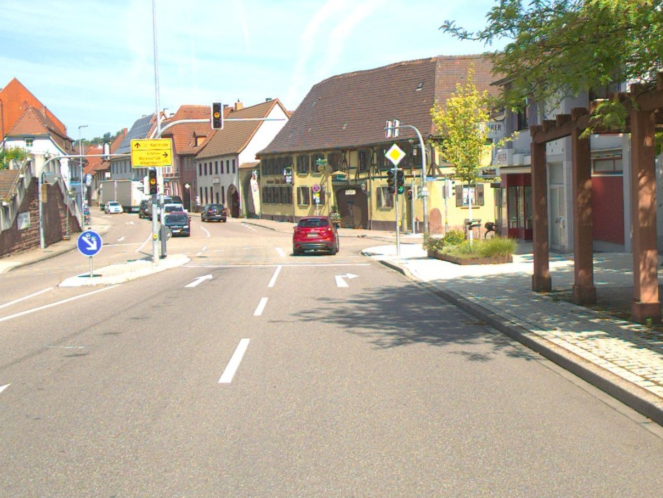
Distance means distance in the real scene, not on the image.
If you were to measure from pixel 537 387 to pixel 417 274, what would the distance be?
15758 mm

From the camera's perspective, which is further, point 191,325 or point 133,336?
point 191,325

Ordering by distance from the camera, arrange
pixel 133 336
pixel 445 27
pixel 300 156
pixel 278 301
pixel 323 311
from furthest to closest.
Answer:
pixel 300 156 → pixel 278 301 → pixel 323 311 → pixel 445 27 → pixel 133 336

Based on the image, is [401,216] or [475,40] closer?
[475,40]

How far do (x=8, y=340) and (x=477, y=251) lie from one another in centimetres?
1721

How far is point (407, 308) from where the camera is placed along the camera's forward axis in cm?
1548

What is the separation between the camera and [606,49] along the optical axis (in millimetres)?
11221

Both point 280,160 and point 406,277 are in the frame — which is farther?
point 280,160

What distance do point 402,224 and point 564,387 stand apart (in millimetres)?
55472

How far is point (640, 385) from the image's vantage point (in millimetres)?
7679

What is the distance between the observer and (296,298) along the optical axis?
17.4m

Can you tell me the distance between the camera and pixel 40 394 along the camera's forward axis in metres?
7.92

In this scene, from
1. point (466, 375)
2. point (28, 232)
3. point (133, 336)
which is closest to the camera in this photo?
point (466, 375)

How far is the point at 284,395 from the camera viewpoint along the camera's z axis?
7.80 m

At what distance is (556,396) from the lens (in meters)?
7.77

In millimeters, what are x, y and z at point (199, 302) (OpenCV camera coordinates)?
(-2480, 950, 16916)

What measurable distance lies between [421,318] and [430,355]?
385cm

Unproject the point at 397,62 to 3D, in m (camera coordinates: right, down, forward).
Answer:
(5.21, -13.89, 68.82)

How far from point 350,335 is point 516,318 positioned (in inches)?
98.9

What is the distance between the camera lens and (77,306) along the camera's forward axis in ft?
52.6

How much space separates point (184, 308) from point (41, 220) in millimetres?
41329

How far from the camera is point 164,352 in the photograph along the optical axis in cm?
1037

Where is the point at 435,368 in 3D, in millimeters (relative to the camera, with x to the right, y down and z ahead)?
(1072, 1169, 9101)
